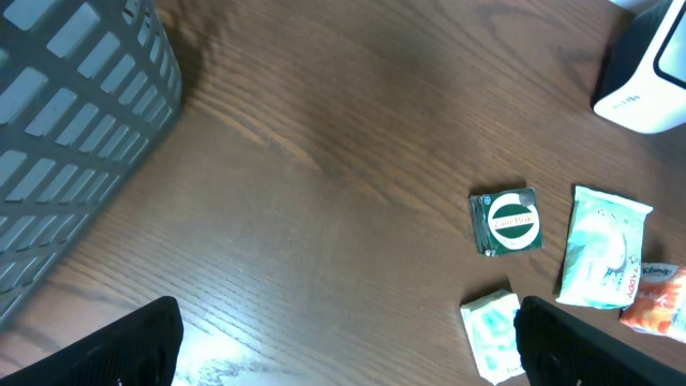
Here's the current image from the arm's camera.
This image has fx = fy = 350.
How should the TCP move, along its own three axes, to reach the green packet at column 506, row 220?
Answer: right 16.0 centimetres, down 10.3 centimetres, forward 22.7 centimetres
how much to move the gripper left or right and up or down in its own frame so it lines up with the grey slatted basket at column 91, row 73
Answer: left 13.3 centimetres, up 4.9 centimetres
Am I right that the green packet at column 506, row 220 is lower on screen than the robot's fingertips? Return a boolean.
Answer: false
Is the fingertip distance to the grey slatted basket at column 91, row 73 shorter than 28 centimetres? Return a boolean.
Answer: true
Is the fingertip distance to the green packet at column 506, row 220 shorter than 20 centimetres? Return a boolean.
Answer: false
